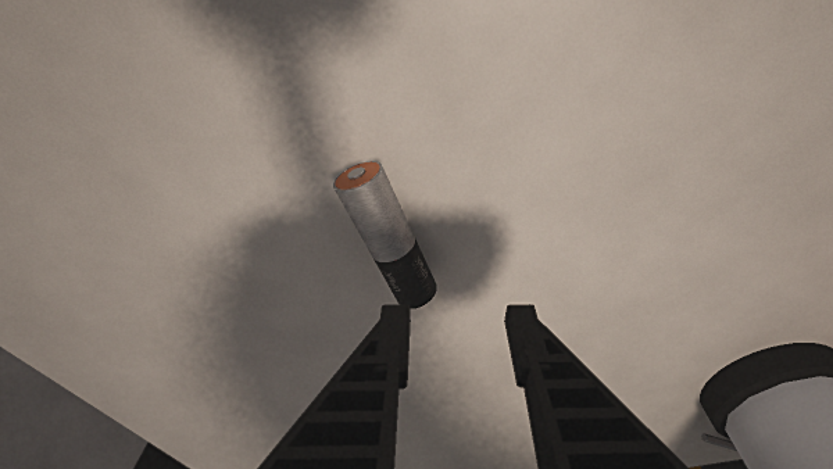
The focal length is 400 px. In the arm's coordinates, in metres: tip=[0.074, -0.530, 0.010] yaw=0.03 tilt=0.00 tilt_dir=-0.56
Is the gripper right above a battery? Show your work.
Battery: pixel (386, 232)
Where the gripper would land: (449, 201)
Gap right in the image: about -0.026 m
Gap up in the image: about -0.002 m
Image right, in the arm's axes = (cos(yaw), sin(yaw)) = (cos(0.03), sin(0.03)) = (1.000, 0.030)
Image up, in the arm's axes = (-sin(yaw), cos(yaw)) = (-0.030, 1.000)
Move = gap right * image right + gap up * image up = -0.026 * (1.000, 0.030) + (-0.002) * (-0.030, 1.000) = (-0.026, -0.003) m
New position = tip + move = (0.074, -0.530) + (-0.026, -0.003) = (0.048, -0.533) m
Length of the move = sqrt((-0.026)^2 + (-0.003)^2) = 0.026 m
Lined up (within 0.02 m)? 0.026 >= 0.02, so no
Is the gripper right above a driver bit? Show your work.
Driver bit: pixel (718, 441)
Where the gripper would land: (449, 201)
Gap right in the image: about 0.220 m
Gap up in the image: about -0.221 m
Image right, in the arm's axes = (cos(yaw), sin(yaw)) = (cos(0.03), sin(0.03)) = (1.000, 0.030)
Image up, in the arm's axes = (-sin(yaw), cos(yaw)) = (-0.030, 1.000)
Move = gap right * image right + gap up * image up = 0.220 * (1.000, 0.030) + (-0.221) * (-0.030, 1.000) = (0.227, -0.214) m
New position = tip + move = (0.074, -0.530) + (0.227, -0.214) = (0.301, -0.744) m
Length of the move = sqrt(0.227^2 + (-0.214)^2) = 0.312 m
Lined up (within 0.02 m)? 0.312 >= 0.02, so no
